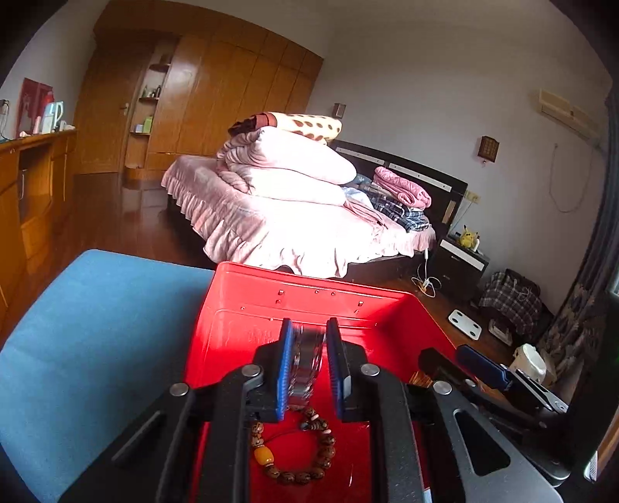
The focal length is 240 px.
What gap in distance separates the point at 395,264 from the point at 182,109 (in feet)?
9.930

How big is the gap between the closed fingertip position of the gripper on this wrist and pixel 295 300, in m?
0.142

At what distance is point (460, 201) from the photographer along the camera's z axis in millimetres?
1954

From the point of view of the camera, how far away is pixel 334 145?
302.5 centimetres

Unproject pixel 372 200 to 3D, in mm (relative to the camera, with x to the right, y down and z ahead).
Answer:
(490, -493, 1751)

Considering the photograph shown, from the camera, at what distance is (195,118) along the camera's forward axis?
2404 mm

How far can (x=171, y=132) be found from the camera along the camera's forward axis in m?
2.310

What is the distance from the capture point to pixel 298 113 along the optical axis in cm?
330.5

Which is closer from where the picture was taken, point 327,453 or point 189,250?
point 327,453

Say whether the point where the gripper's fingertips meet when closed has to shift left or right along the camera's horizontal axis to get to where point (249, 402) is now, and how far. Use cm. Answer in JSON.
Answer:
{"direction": "left", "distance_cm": 1.9}

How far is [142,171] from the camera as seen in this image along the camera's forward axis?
232.9 centimetres

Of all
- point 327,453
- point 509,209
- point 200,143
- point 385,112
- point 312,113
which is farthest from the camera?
point 312,113

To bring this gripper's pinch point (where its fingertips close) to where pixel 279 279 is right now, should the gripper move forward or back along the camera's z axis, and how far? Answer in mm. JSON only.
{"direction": "forward", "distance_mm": 123}

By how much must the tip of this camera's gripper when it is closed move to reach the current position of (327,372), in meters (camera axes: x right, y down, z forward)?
(0.020, 0.078, 0.100)

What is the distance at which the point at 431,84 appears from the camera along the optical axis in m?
1.912

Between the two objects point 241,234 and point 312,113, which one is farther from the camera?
point 312,113

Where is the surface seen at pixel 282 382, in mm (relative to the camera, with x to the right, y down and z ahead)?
(-9, 41, 75)

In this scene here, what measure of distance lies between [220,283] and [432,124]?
9.205 ft

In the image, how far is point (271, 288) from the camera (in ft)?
0.846

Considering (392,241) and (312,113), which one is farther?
(312,113)

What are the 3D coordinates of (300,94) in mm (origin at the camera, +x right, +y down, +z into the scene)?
(-146, -2737, 3123)

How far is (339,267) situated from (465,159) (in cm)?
198.0

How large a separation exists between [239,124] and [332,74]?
9.923 ft

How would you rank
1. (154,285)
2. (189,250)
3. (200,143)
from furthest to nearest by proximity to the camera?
(200,143), (189,250), (154,285)

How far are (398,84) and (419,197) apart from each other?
1939 millimetres

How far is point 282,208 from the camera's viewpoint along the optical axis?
3.142ft

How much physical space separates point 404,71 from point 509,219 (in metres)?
2.189
